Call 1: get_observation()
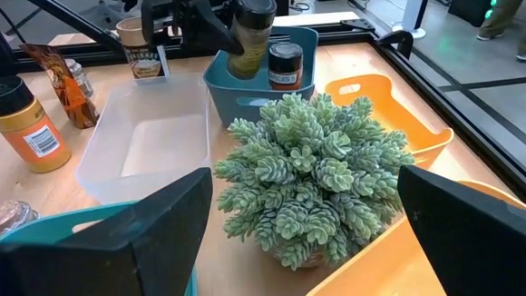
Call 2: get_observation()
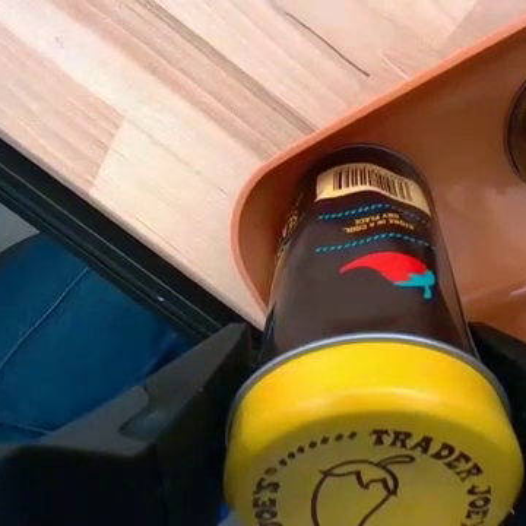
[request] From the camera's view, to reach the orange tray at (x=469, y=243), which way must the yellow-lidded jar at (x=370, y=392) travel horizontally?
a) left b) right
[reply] b
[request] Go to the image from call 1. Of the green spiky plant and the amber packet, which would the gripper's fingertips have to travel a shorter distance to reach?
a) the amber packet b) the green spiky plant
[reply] b
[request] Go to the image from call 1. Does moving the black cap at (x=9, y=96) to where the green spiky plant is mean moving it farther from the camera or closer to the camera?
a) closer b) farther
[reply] a
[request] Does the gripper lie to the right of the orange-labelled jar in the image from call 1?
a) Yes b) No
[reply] a
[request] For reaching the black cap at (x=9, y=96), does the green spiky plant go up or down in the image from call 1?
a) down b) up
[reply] b
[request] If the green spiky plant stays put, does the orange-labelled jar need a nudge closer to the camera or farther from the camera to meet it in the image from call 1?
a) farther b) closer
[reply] b
